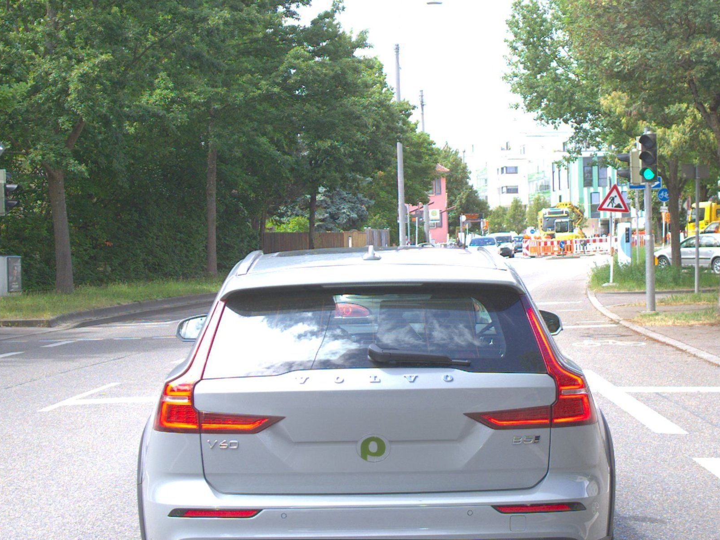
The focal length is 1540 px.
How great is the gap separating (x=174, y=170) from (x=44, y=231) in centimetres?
795

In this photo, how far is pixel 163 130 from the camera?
159ft

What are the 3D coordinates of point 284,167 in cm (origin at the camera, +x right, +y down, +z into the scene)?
(-292, -393, 5950)

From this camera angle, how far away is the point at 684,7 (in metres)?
23.1

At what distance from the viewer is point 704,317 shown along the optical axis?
991 inches

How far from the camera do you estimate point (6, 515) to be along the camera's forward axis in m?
8.92

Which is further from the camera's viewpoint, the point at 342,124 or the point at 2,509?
the point at 342,124

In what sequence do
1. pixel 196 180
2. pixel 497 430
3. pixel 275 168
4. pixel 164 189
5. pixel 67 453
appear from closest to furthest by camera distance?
pixel 497 430 < pixel 67 453 < pixel 164 189 < pixel 196 180 < pixel 275 168

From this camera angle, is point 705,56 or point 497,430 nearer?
point 497,430

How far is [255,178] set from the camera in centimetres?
5424

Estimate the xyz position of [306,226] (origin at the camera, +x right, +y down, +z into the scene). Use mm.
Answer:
(-2503, -2022, 71875)

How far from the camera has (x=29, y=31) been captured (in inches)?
1559

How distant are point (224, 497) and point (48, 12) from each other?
37.7m

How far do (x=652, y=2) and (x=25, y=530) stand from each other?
55.8ft

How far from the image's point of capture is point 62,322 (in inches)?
1265

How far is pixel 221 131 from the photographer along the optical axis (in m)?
49.2

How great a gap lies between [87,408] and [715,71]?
38.4 ft

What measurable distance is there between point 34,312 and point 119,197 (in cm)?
1851

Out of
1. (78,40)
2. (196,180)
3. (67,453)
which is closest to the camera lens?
(67,453)

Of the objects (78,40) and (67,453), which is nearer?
(67,453)

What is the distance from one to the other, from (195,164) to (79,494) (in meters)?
45.6

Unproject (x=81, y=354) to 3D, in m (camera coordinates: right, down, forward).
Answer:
(-4.26, 1.29, 23.53)

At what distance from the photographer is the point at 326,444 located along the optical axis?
5.42 meters
